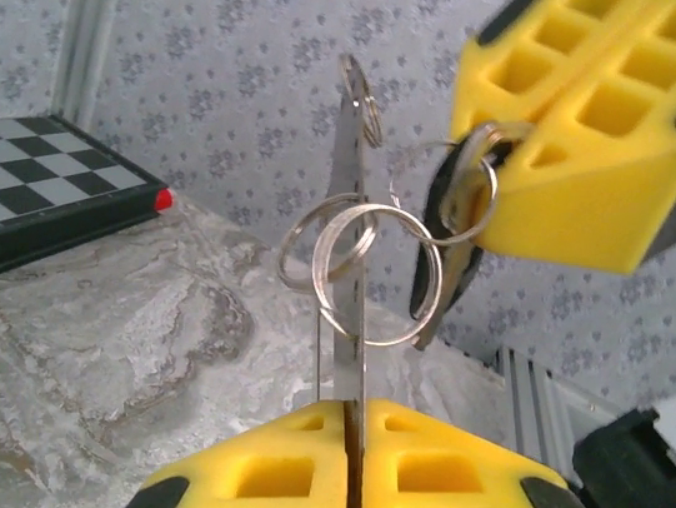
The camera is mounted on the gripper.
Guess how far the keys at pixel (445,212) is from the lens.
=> Maybe 8.4 cm.
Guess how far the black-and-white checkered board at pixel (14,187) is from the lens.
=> Maybe 45.0 cm.
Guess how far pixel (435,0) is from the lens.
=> Maybe 57.3 cm.
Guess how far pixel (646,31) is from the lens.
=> Maybe 9.0 cm.
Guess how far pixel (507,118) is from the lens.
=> Maybe 9.1 cm.
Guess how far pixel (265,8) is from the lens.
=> Maybe 62.7 cm.
